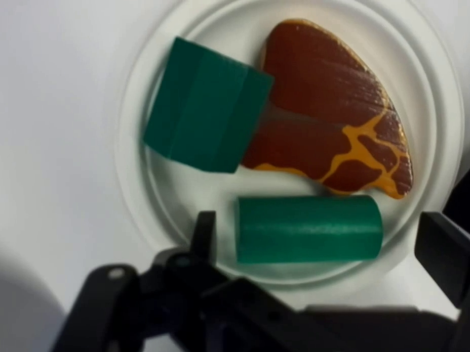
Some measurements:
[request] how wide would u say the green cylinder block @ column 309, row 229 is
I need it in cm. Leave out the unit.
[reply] 3.0
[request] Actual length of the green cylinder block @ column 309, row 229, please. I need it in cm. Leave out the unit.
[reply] 6.6
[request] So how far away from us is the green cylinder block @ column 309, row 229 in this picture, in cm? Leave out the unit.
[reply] 16.3
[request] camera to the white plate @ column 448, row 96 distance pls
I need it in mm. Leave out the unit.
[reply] 171
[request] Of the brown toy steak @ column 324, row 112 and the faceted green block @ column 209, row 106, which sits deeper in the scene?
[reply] brown toy steak
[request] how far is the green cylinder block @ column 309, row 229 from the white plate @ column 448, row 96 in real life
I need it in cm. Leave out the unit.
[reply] 8.9
